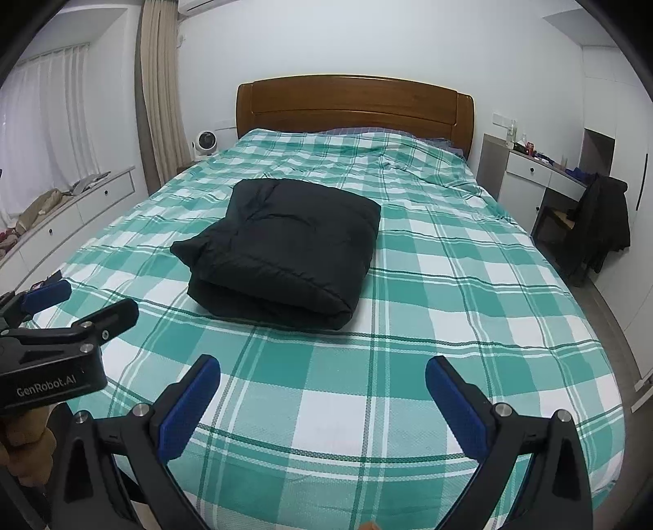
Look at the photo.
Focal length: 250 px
Prompt: In this photo, does pixel (262, 284) lie less than 600 millimeters from the point the shot was taken from?
Response: Yes

Prompt: Report the depth value at pixel (161, 419). Answer in mm. Digits only.
Response: 61

Prompt: Say the depth of pixel (444, 402). Answer in mm. Digits only.
Response: 89

